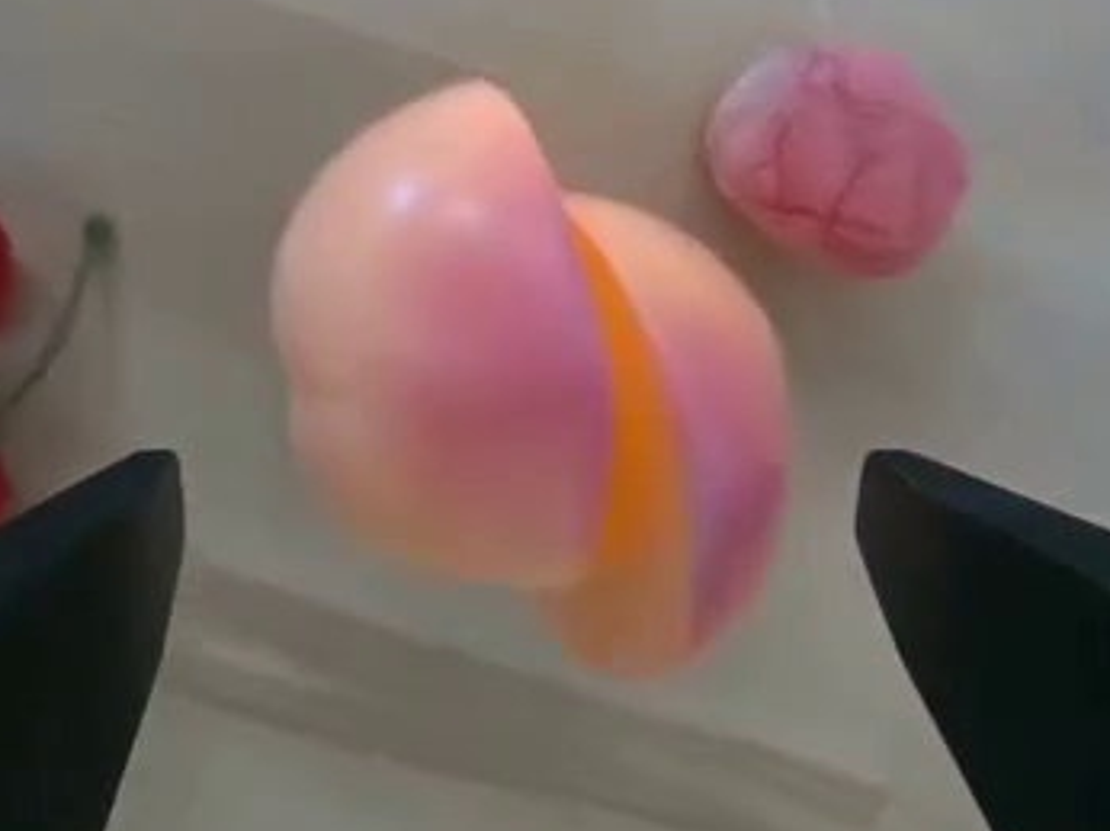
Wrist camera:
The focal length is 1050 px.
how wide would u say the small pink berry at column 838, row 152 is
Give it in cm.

The small pink berry at column 838, row 152: about 2.9 cm.

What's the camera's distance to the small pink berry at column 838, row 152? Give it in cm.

The camera is 11.1 cm from the small pink berry at column 838, row 152.

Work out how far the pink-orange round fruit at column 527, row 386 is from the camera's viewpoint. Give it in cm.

10.2 cm from the camera.

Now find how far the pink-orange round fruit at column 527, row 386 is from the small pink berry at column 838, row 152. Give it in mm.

Somewhere around 43 mm.

